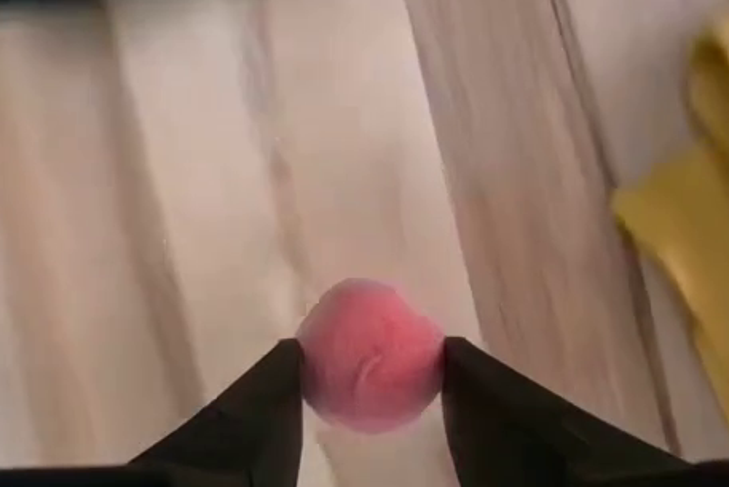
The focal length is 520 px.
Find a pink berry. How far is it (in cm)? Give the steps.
Location: (366, 355)
Edge pixels: (319, 415), (413, 308)
Size in pixels = √((413 − 319)² + (415 − 308)²) = 142 px
Actual size ≈ 2.9 cm
Depth = focal length × actual size ÷ size in pixels = 520 × 2.9 ÷ 142 = 10.6 cm
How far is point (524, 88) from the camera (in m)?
0.139
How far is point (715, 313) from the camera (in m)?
0.124
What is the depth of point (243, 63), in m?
0.154
